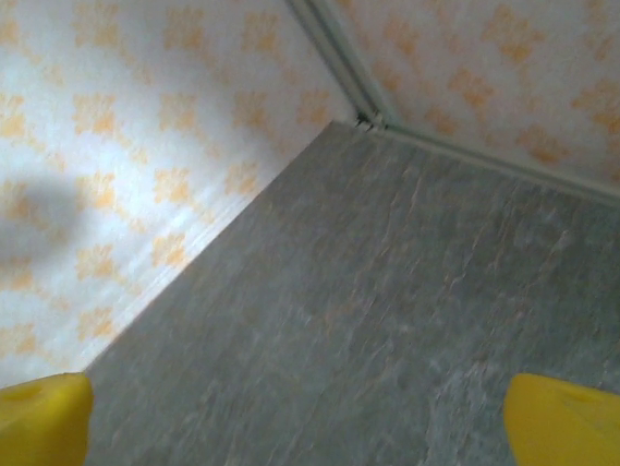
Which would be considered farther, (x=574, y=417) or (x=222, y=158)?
(x=222, y=158)

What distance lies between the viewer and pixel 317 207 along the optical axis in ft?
1.699

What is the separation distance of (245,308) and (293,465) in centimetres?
18.7

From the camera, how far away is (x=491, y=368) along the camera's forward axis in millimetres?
293

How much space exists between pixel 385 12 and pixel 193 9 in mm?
221

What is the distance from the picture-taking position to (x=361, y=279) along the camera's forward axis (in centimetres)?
40.8

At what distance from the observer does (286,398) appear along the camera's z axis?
1.216 ft

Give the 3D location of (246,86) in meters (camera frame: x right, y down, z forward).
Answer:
(-0.083, -0.191, 0.554)

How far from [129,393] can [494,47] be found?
1.744ft

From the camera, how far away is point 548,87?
0.359 meters

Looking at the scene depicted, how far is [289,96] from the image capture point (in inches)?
23.08

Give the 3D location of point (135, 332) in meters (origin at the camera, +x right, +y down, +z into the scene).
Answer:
(-0.239, 0.136, 0.574)

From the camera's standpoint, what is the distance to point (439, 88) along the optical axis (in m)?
0.486

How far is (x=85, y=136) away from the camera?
1.608 feet

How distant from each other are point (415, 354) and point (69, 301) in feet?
1.505

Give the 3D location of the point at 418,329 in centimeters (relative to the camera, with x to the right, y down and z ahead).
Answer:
(8.7, 7.7, 34.2)

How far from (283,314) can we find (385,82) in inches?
13.37

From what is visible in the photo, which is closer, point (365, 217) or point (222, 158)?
point (365, 217)

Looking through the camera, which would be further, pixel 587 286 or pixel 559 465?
pixel 587 286

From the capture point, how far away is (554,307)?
295mm

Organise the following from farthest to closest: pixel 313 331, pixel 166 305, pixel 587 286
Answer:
pixel 166 305
pixel 313 331
pixel 587 286

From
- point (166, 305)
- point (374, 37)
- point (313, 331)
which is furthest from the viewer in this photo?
point (166, 305)

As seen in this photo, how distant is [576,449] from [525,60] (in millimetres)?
362
